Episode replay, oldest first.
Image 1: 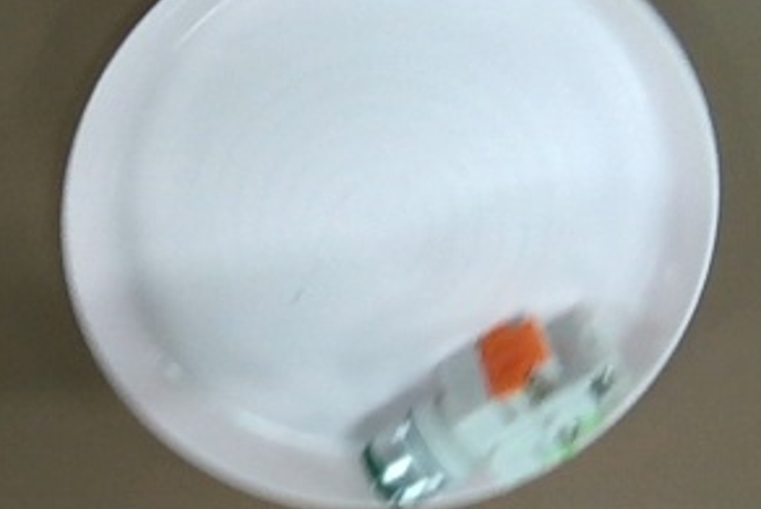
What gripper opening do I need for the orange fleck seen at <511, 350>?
2.0 cm

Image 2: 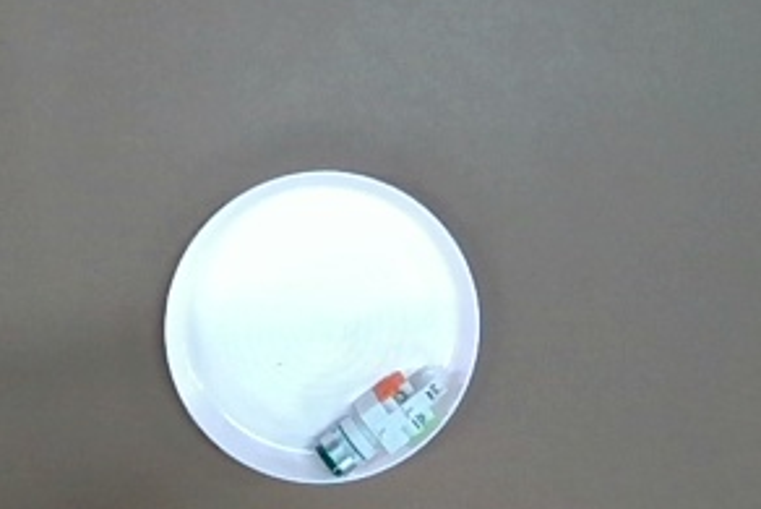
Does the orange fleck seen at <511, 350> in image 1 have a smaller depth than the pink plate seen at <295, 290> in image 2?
yes

